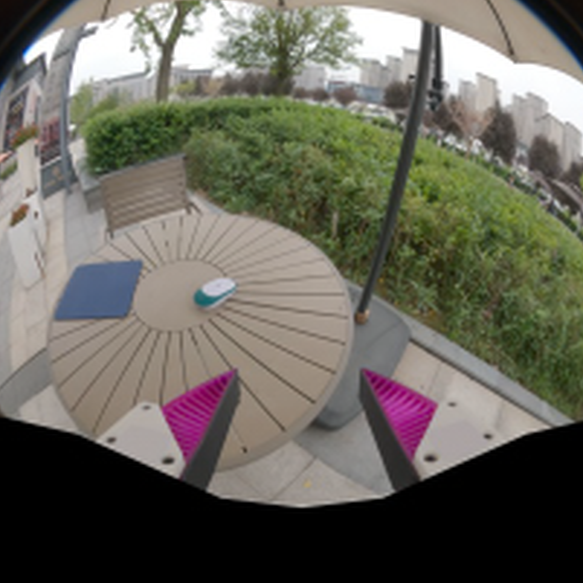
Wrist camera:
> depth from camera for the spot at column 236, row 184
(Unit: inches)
94
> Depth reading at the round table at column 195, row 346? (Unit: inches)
18
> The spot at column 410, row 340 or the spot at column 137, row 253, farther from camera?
spot at column 410, row 340
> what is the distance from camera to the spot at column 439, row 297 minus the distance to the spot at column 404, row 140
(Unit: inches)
27
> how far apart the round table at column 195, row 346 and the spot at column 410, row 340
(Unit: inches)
54
